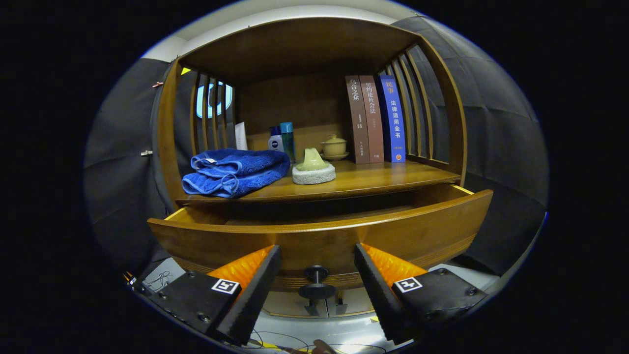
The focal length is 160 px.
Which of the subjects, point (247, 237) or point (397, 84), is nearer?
point (247, 237)

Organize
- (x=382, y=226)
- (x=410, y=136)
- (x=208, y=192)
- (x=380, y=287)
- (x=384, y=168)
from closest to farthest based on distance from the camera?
(x=380, y=287), (x=382, y=226), (x=208, y=192), (x=384, y=168), (x=410, y=136)

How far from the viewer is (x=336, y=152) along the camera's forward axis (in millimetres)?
444

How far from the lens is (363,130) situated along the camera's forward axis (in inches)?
14.19

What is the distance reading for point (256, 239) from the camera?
135 millimetres

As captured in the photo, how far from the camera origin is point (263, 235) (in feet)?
0.440

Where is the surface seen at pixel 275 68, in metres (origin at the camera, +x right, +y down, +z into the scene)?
(-0.137, -0.423, 0.372)

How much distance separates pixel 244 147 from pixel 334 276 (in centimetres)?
45.8

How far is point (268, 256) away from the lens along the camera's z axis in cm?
11.4

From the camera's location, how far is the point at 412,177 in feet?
0.778

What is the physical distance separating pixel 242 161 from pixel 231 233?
0.501 ft

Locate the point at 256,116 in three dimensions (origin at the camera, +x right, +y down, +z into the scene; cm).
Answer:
(-22.2, -27.5, 49.6)

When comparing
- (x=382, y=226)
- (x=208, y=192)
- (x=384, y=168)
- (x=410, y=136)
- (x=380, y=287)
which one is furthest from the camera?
(x=410, y=136)

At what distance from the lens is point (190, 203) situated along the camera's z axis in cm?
21.9

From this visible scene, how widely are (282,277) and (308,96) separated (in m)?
0.571

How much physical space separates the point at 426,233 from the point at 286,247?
14.8 centimetres

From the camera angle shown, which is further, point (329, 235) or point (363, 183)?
point (363, 183)

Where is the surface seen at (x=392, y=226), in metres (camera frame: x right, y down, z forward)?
(0.069, 0.046, 0.135)

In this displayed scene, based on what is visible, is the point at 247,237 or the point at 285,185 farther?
the point at 285,185

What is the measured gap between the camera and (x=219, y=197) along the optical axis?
0.716 ft

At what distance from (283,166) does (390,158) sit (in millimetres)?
261

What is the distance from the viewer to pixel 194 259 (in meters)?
0.146

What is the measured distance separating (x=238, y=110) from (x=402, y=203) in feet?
2.077
